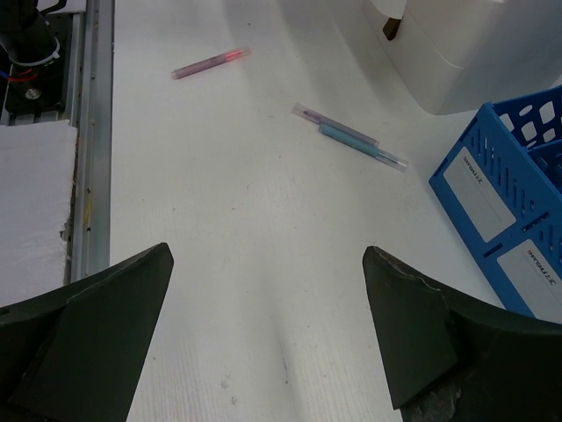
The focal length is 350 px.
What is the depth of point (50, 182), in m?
0.392
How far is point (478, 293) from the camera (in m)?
0.349
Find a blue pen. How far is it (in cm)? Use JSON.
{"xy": [395, 162], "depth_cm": 41.8}
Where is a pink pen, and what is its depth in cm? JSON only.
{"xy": [239, 53], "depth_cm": 50.6}
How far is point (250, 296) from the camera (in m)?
0.339
